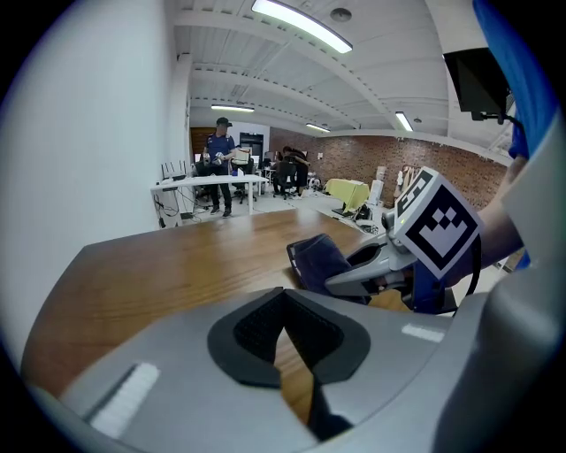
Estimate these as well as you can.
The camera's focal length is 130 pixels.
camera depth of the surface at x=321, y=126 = 15 ft
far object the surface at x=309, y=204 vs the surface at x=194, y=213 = the surface at x=309, y=204
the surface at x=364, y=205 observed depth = 8 ft
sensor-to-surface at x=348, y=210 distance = 8 ft
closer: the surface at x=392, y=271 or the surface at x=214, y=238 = the surface at x=392, y=271
